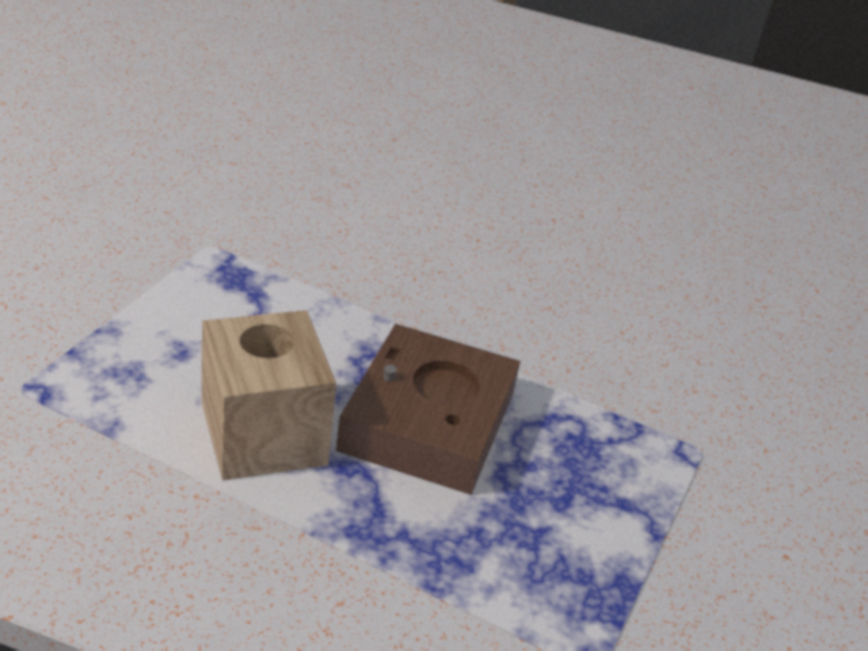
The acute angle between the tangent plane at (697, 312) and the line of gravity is 90°.
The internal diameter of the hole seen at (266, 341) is 3.6 cm.
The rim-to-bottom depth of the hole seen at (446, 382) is 0.9 cm.
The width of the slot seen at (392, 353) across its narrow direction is 0.7 cm.
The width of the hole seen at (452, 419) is 1.1 cm.
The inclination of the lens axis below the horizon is 37°.
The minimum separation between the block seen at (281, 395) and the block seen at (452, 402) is 0.8 cm.
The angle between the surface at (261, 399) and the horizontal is 89°.
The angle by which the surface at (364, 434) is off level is 90°.
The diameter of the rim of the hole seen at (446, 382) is 4.8 cm.
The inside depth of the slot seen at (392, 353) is 0.5 cm.
